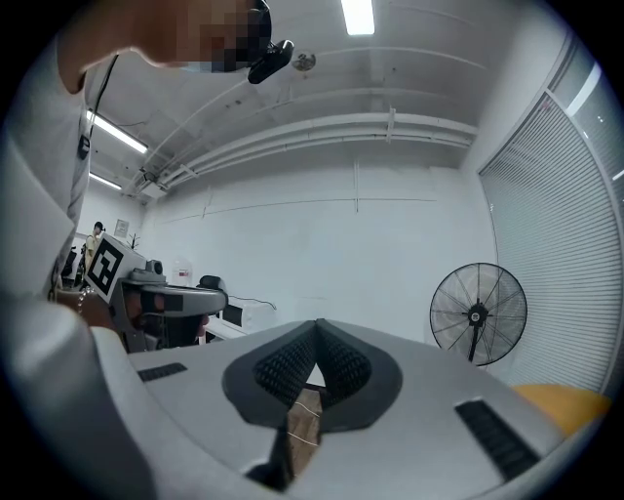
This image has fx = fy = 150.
- If I'm looking through this camera, how far away is the spot at (248,311) in centimetres? Just the number.
= 113
- am i right that the spot at (200,178) is further from camera than the spot at (295,183)
= Yes
- Camera distance of the spot at (228,334) in centimetres? Just the number.
= 107
- How far do you reckon the spot at (248,311) is from the spot at (413,265) in centimetres? Just the number.
= 163
- If I'm looking through this camera, how far away is the spot at (332,304) in centimetres? Just the number.
= 148
- Find the depth of the spot at (413,265). Measure in centimetres. Just the number.
= 135
- In this picture, how far from the camera is the spot at (426,182) in centimetres? Just the number.
= 146
